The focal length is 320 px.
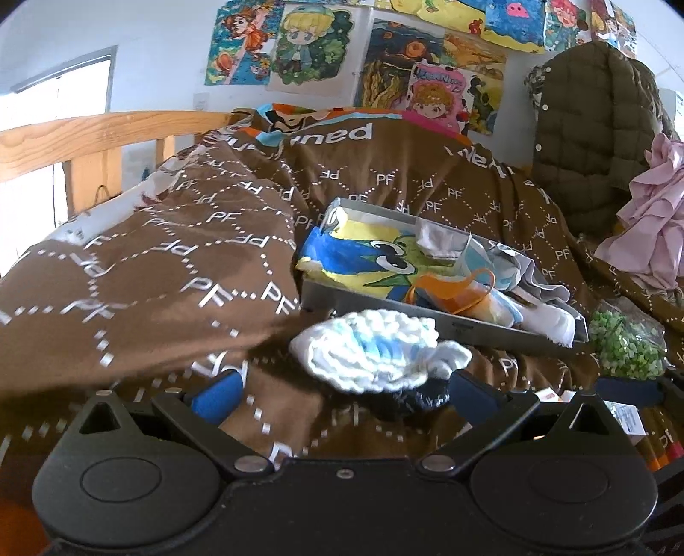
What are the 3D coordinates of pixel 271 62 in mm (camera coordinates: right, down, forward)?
(-263, -812, 879)

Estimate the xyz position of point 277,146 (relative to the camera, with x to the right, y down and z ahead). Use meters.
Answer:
(-0.165, -0.358, 0.698)

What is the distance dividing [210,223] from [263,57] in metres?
0.95

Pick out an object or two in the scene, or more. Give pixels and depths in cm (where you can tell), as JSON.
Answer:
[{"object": "quilt", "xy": [150, 274], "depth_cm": 19.0}, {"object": "padded olive jacket", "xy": [599, 124]}, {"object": "dark navy cloth", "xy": [421, 400], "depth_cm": 20.7}, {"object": "grey tray", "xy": [487, 332], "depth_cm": 31.2}]

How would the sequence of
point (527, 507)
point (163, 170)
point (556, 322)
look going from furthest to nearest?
1. point (163, 170)
2. point (556, 322)
3. point (527, 507)

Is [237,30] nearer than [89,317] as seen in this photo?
No

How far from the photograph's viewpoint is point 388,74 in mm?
909

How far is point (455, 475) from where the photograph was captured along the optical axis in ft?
0.18

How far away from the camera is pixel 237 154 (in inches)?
24.25

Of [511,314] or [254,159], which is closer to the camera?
[511,314]

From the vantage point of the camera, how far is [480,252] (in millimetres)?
362

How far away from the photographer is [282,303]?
0.865 ft

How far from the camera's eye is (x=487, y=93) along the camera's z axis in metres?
0.93

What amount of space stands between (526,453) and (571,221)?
906 mm

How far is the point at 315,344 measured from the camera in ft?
0.63

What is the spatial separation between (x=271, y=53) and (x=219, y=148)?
2.092ft

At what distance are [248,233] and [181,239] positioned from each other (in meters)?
0.07

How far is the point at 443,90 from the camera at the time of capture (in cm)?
92.5
